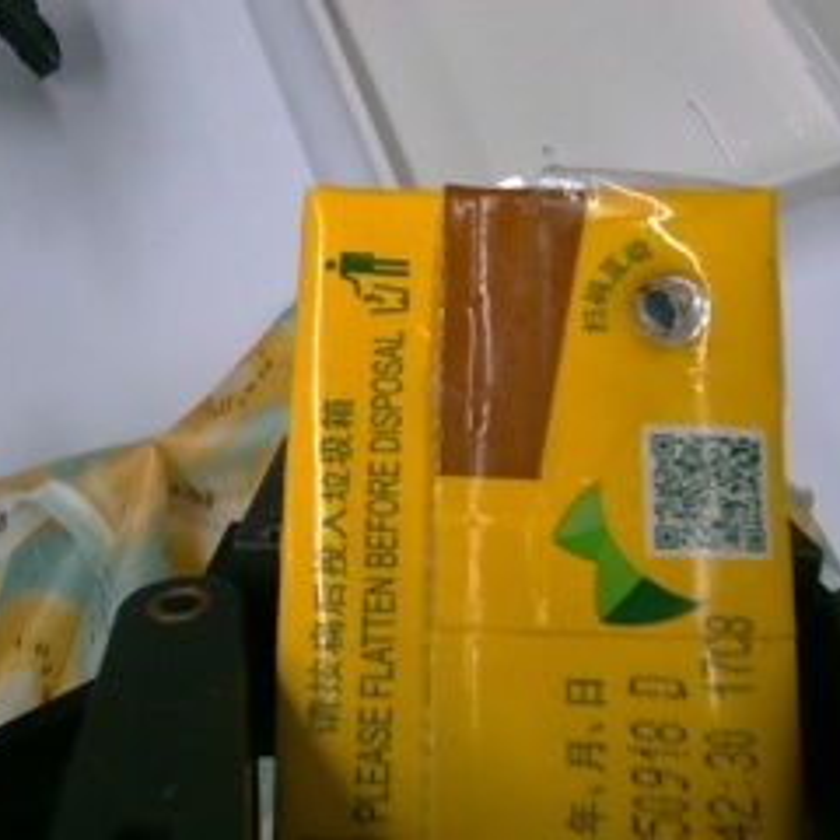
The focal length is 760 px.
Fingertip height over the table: 141 millimeters
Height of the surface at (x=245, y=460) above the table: 75 millimeters
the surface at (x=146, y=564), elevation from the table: 80 millimeters
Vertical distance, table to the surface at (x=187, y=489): 69 millimeters
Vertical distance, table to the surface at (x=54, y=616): 78 millimeters
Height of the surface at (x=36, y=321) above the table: 0 millimeters
